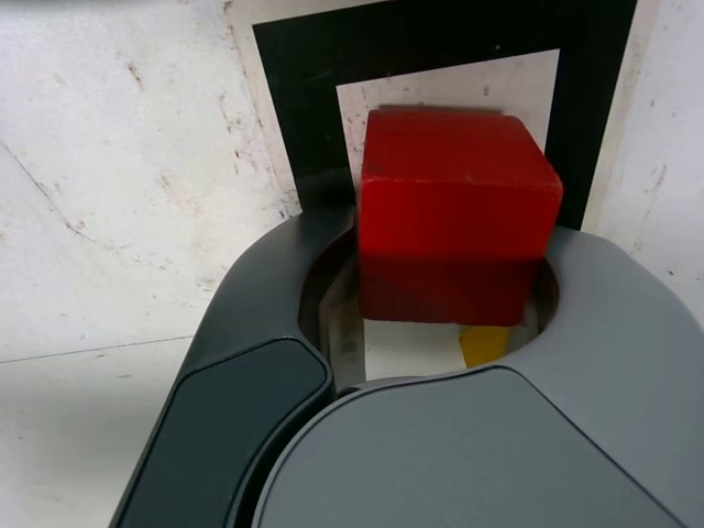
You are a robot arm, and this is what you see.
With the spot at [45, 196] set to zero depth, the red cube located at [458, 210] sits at -4.5 centimeters.
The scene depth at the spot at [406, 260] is 9.7 centimeters.
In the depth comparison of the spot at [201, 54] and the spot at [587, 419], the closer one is the spot at [587, 419].
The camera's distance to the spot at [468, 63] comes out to 11.5 centimeters.
